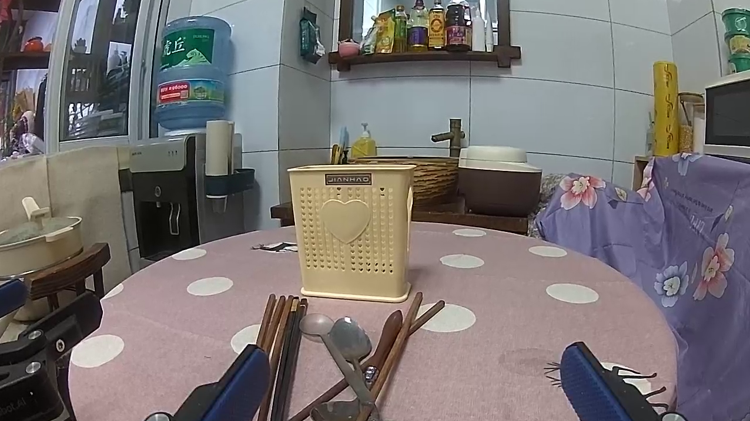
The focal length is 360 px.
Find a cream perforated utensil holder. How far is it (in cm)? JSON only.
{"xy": [352, 212], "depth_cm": 39.3}
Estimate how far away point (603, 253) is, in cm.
84.0
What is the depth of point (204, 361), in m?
0.272
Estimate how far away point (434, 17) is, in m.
1.189
